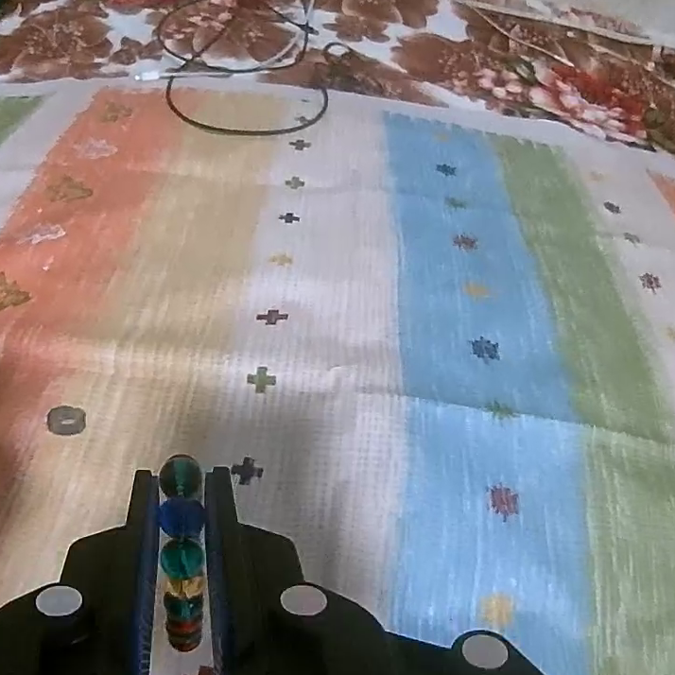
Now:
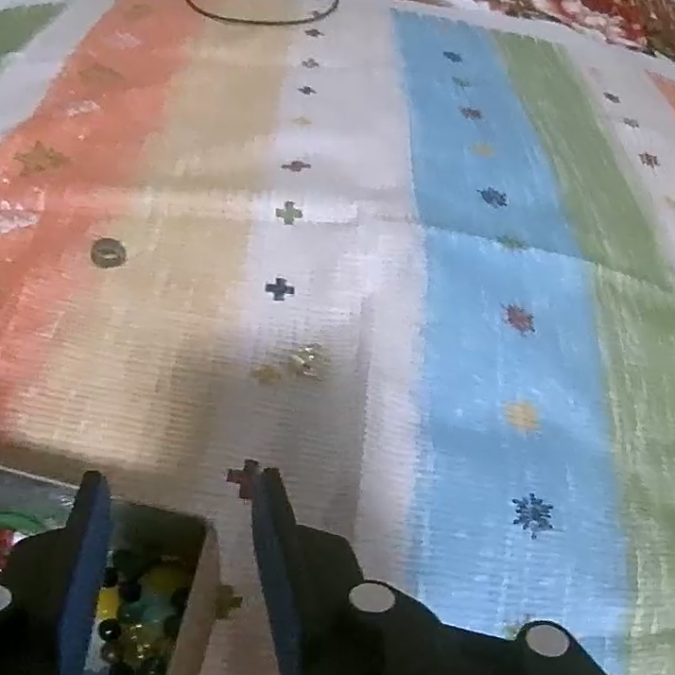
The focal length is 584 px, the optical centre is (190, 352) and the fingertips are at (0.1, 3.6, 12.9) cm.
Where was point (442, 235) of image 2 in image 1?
[427, 409]
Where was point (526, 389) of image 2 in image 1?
[503, 581]
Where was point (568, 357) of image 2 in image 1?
[553, 541]
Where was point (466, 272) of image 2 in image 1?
[450, 452]
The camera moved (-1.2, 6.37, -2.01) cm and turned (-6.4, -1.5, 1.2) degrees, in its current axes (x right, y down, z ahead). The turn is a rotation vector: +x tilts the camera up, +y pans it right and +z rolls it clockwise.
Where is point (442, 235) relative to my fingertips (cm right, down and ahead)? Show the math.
In image 1: (427, 409)
Lens distortion: too large to triangulate
Depth by eye ≈ 32.2 cm
Right of the camera ≈ 15.2 cm
Down from the camera ≈ -7.0 cm
Offset = (right, down, depth) - fingertips = (15.2, -7.0, 32.2) - (0.1, 3.6, 12.9) = (15.1, -10.6, 19.3) cm
Would the fingertips close on that exact spot? no
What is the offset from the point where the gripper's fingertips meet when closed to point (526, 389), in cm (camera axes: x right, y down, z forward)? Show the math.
In image 1: (503, 581)
Lens distortion: too large to triangulate
Depth by eye ≈ 26.8 cm
Right of the camera ≈ 17.5 cm
Down from the camera ≈ 2.0 cm
Offset = (right, down, depth) - fingertips = (17.5, 2.0, 26.8) - (0.1, 3.6, 12.9) = (17.4, -1.6, 13.9) cm
Would the fingertips close on that exact spot? no
